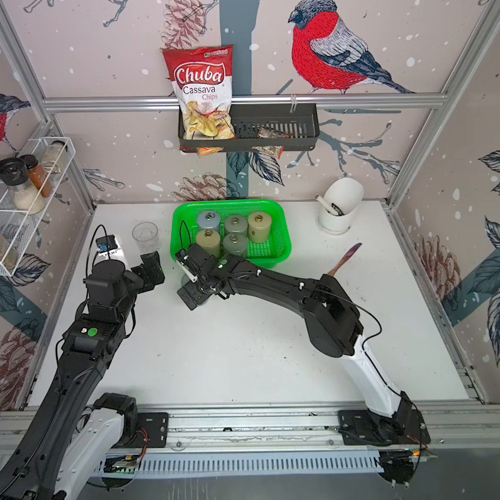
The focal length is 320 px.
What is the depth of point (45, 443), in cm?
41.7
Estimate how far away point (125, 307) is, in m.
0.60
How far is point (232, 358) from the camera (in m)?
0.86
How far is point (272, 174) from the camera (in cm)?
120.1
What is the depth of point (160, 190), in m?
1.24
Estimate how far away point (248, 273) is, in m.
0.65
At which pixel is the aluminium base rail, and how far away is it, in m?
(252, 428), 0.757 m
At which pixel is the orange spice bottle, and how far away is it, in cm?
(36, 174), 76.3 cm
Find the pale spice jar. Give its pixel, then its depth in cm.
(52, 153), 87.5 cm
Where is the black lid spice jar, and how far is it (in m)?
(13, 172), 0.689 m
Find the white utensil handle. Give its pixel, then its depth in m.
(329, 208), 1.061 m
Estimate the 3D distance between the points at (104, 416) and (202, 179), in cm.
82.3
